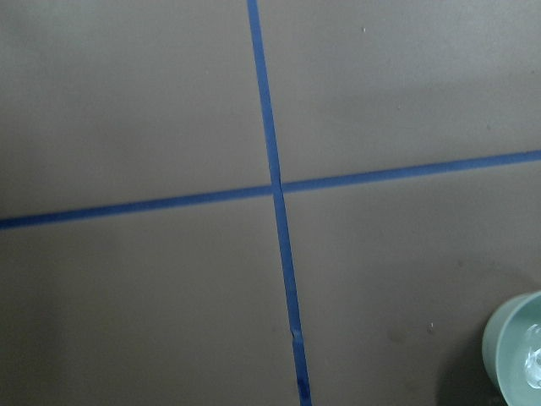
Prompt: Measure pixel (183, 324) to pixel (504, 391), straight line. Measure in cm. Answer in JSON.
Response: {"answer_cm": 28}

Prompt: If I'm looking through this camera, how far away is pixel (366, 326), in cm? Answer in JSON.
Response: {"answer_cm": 35}

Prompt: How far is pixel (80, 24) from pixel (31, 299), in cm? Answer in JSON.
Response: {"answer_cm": 26}

